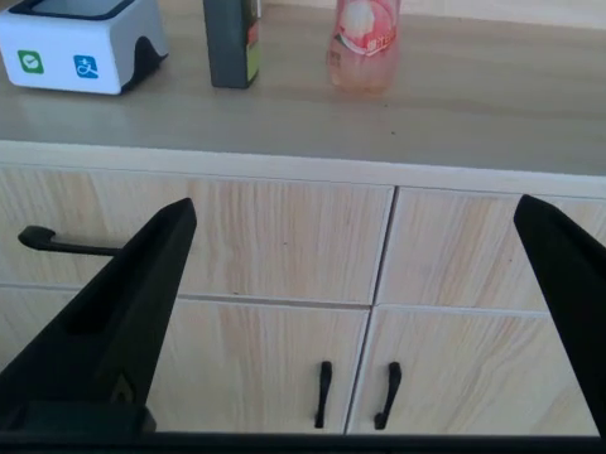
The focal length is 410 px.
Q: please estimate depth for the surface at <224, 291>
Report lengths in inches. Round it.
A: 15in
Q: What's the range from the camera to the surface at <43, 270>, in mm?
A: 385mm
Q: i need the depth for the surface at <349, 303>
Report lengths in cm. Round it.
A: 40cm
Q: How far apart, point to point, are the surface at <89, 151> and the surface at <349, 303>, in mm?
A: 255mm
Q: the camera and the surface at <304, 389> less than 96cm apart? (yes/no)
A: yes
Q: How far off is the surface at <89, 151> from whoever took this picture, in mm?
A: 297mm
